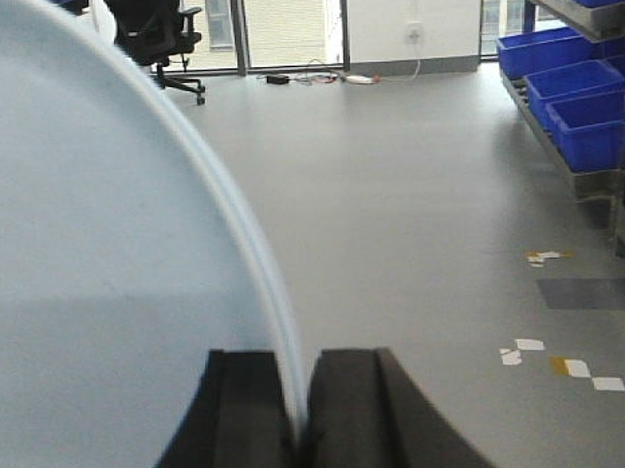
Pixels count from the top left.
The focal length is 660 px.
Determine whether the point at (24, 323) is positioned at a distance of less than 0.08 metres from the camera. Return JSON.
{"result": false}

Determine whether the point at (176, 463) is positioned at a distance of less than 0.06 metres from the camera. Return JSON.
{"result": false}

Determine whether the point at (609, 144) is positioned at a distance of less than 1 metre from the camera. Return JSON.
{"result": false}

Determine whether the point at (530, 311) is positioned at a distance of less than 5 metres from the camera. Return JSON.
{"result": true}

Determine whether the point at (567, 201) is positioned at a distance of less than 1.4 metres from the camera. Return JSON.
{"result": false}

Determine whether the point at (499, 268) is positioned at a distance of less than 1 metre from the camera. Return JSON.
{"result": false}

